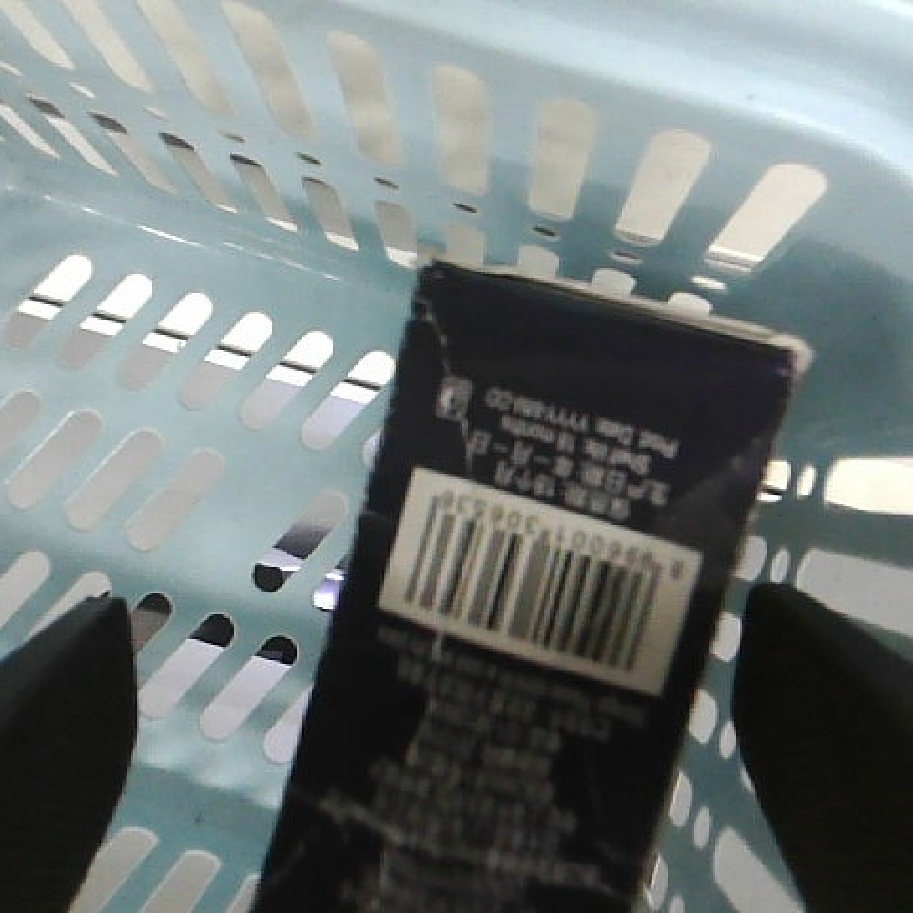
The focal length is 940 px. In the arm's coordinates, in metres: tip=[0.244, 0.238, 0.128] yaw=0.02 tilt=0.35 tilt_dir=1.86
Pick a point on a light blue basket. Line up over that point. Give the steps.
Light blue basket: at (815, 170)
Going straight down, the gripper lands at: (431, 658)
Error right in the picture ≈ 0.048 m
Error up in the picture ≈ 0.065 m
Picture right, in the arm's axes = (cos(yaw), sin(yaw)) = (cos(0.02), sin(0.02)) = (1.000, 0.020)
Picture up, in the arm's axes = (-sin(yaw), cos(yaw)) = (-0.020, 1.000)
Move = error right * picture right + error up * picture up = 0.048 * (1.000, 0.020) + 0.065 * (-0.020, 1.000) = (0.047, 0.066) m
New position = tip + move = (0.244, 0.238) + (0.047, 0.066) = (0.291, 0.304) m
Length of the move = sqrt(0.047^2 + 0.066^2) = 0.081 m
Lined up before moving (within 0.02 m)? 0.081 >= 0.02, so no
